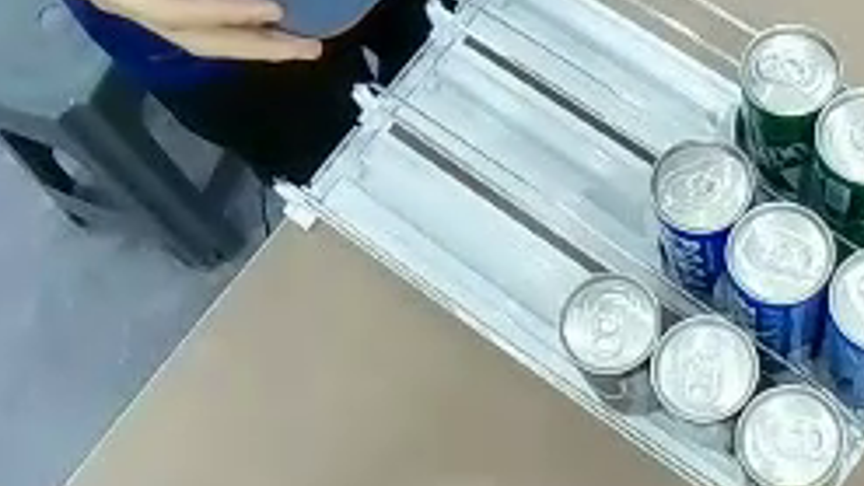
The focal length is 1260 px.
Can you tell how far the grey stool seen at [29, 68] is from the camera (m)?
1.469
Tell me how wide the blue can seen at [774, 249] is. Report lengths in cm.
4.6
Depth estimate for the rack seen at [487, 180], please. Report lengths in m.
0.780
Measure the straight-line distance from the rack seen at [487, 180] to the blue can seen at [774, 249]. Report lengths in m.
0.241
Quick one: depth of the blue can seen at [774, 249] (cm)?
59.2
